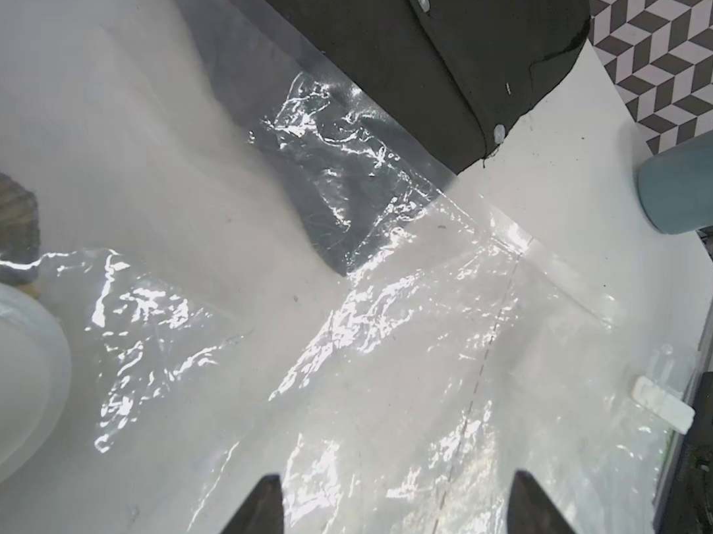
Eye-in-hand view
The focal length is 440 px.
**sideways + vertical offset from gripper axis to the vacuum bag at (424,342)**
37 millimetres to the right, then 79 millimetres down

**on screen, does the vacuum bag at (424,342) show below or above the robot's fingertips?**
Above

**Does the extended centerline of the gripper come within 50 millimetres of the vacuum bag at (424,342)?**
Nope

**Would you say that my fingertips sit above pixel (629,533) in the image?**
Yep

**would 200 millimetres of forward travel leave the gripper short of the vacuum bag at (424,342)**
Nope

